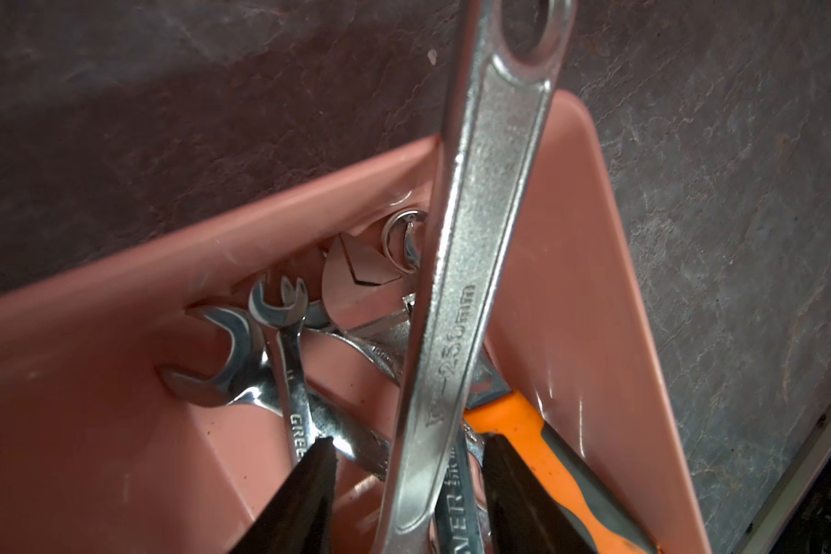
The salmon-pink storage box located at (183, 472) appears at a camera distance of 11.2 centimetres.
The Euclidean distance from the gripper fingertips to the slim wrench located at (501, 91) is 9.3 centimetres.
To center the salmon-pink storage box located at (183, 472) on the tool axis, the gripper moves 8.1 centimetres left and 2.2 centimetres down.
